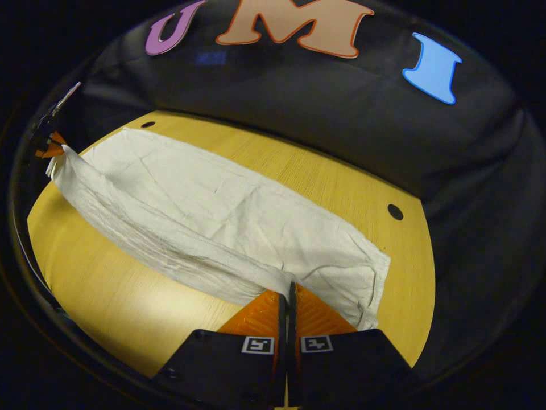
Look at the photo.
[INFO] distance from camera to the trousers seen at x=216, y=219: 11.6in
[INFO] point x=381, y=264 compared to point x=346, y=219, nearer: Point x=381, y=264
[INFO] distance point x=399, y=303 to the trousers seen at x=216, y=219: 15.2in
[INFO] point x=399, y=303 range from camera: 9.3in
